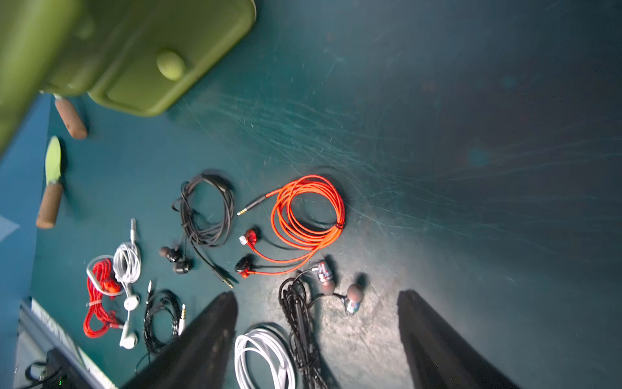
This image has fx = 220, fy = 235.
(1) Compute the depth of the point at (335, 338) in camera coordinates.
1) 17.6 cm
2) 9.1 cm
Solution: 1) 17.6 cm
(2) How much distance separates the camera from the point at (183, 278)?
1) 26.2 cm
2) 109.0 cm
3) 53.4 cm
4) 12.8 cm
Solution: 1) 26.2 cm
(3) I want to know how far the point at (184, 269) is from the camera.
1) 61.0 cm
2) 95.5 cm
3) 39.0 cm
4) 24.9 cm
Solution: 4) 24.9 cm
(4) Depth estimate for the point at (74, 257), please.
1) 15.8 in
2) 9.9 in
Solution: 1) 15.8 in
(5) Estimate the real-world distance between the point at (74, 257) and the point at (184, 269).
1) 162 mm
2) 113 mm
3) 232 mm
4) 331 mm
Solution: 4) 331 mm
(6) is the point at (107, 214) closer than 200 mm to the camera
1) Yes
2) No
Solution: 2) No
